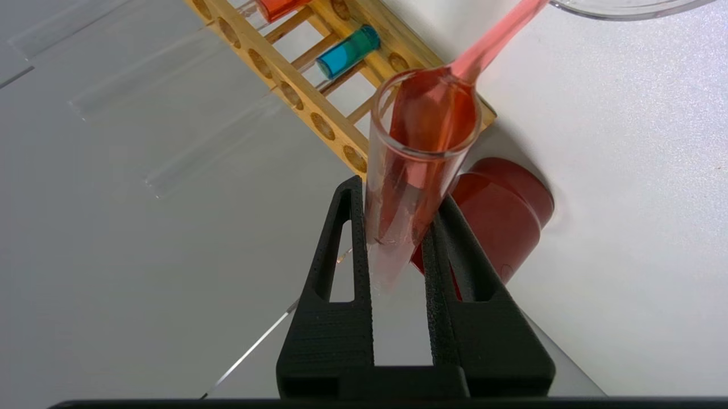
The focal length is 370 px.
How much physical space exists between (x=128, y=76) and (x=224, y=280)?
0.260m

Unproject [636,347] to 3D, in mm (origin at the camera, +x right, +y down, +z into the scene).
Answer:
(241, 127, 317)

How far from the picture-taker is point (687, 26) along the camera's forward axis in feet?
0.441

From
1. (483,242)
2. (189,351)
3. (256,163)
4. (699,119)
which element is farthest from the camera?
(256,163)

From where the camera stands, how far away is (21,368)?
0.345 m

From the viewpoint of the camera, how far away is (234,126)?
43.1 cm

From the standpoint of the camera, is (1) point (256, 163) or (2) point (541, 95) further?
(1) point (256, 163)

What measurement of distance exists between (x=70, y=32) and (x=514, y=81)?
48.3cm

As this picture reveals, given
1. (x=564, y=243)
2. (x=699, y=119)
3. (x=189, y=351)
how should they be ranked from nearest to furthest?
(x=699, y=119) → (x=564, y=243) → (x=189, y=351)

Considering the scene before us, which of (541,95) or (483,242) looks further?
(483,242)

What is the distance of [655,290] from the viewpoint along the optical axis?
9.76 inches

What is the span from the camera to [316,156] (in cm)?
44.6

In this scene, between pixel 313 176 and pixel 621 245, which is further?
pixel 313 176

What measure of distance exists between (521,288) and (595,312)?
8.6cm

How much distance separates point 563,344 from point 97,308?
516mm

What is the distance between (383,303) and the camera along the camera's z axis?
1.390 feet

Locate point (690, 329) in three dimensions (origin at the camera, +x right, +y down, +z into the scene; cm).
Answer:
(22.7, 8.8, 25.0)

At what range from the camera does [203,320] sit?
38.3 cm

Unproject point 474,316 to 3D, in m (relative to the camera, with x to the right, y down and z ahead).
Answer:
(0.024, 0.024, 0.077)

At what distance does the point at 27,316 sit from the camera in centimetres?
35.4

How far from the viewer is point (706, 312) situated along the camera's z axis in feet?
0.748

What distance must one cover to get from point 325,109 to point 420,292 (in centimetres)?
28.7

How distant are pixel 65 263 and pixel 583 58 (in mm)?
469
